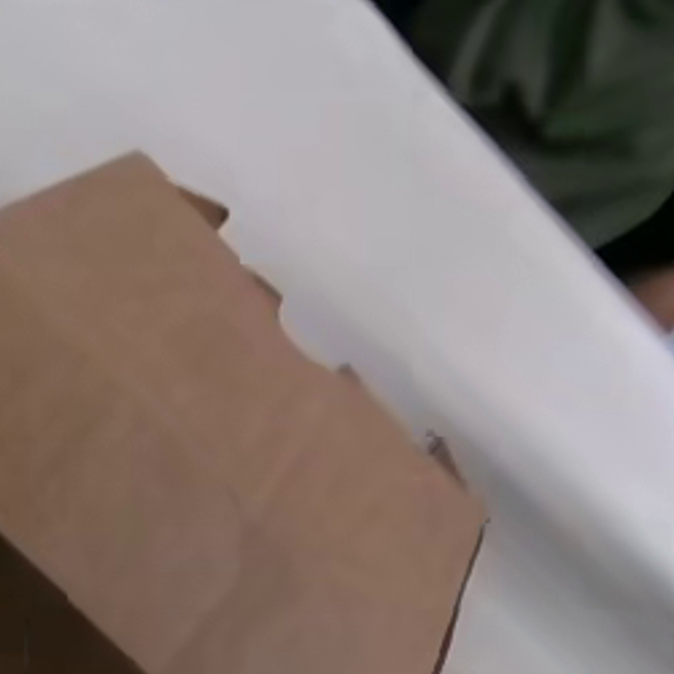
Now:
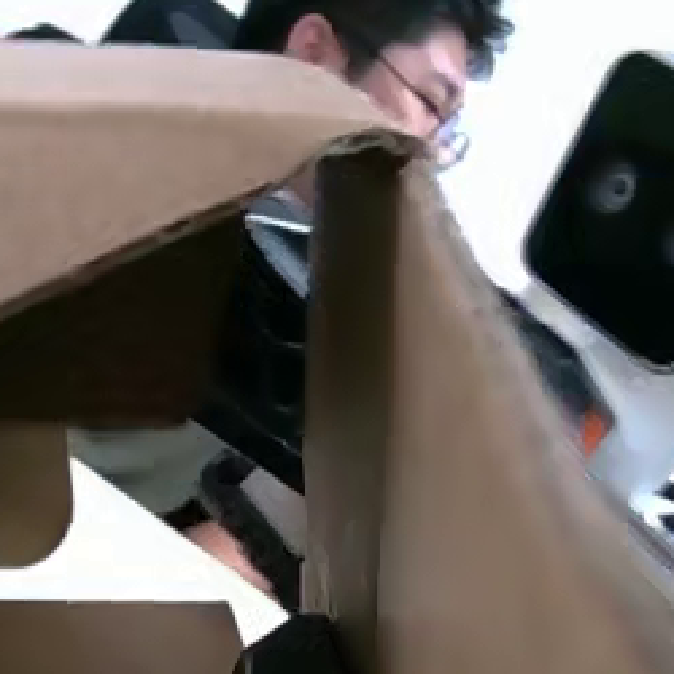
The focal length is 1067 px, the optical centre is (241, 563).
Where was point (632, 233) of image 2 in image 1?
out of view
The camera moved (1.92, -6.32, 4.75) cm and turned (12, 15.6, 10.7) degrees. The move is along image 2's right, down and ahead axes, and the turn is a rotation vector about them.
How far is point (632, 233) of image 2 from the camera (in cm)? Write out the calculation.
Same point in image 1: out of view, so can't triangulate
Depth by eye: about 17.4 cm
